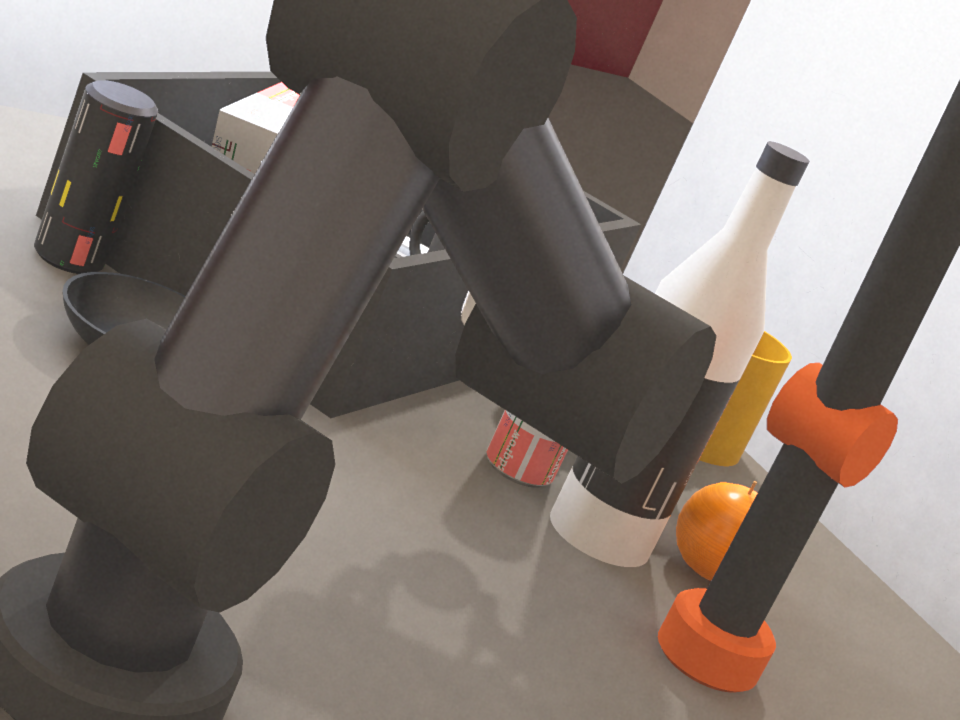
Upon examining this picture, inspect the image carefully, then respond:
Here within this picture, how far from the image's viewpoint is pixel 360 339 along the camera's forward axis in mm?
1235

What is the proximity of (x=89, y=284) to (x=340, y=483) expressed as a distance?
0.756 feet

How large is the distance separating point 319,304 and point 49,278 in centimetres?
53.1

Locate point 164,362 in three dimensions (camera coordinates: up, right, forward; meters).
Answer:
(-0.001, -0.143, 0.815)

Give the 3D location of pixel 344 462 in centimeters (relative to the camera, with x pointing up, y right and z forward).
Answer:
(-6.9, -9.1, 120.6)

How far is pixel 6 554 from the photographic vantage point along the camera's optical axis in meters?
0.954

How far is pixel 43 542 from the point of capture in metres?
0.978

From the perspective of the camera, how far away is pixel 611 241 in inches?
59.83

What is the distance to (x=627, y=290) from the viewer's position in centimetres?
94.3

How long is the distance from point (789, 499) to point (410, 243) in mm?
542

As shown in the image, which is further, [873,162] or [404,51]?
[873,162]

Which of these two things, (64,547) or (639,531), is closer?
(64,547)

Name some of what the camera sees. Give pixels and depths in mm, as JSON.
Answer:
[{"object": "can", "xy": [95, 177], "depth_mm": 1269}]

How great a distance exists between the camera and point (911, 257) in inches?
40.26

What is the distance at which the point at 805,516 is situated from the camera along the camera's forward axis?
43.09 inches

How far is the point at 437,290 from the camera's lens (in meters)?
1.290

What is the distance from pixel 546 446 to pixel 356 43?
1.748ft

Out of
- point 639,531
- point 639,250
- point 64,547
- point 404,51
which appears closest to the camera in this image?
point 404,51
